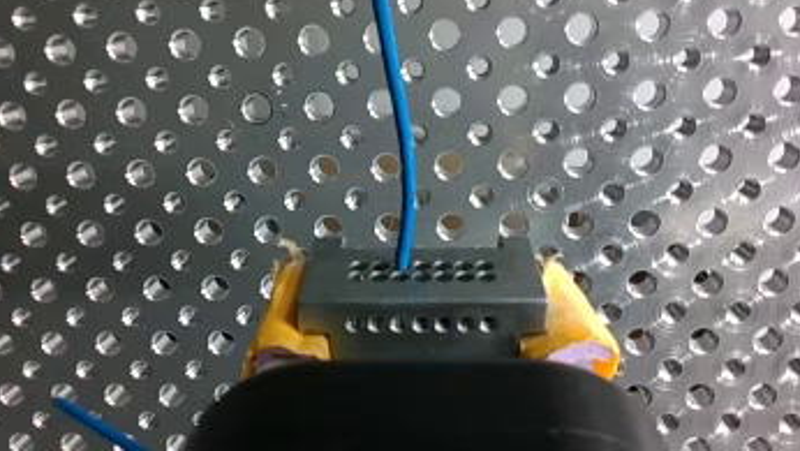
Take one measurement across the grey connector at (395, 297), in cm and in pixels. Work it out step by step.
True size ≈ 4.1 cm
Edges: (299, 297), (544, 297)
Size in the image = 544 − 299 = 245 px
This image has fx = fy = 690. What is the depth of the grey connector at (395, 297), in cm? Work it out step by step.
Distance = focal length × true size ÷ size in the image = 690 × 4.1 ÷ 245 = 11.5 cm
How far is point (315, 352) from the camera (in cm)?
11.7
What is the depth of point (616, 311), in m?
0.229
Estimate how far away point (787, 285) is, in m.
0.221
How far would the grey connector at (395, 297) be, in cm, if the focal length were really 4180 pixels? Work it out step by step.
Distance = focal length × true size ÷ size in the image = 4180 × 4.1 ÷ 245 = 70.0 cm
